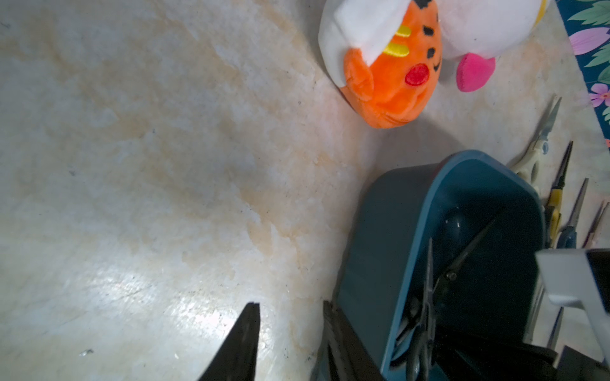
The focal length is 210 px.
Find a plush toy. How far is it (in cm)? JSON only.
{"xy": [380, 37], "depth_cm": 11.1}
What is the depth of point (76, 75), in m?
0.108
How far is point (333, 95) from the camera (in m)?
0.166
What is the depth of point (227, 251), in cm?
14.3
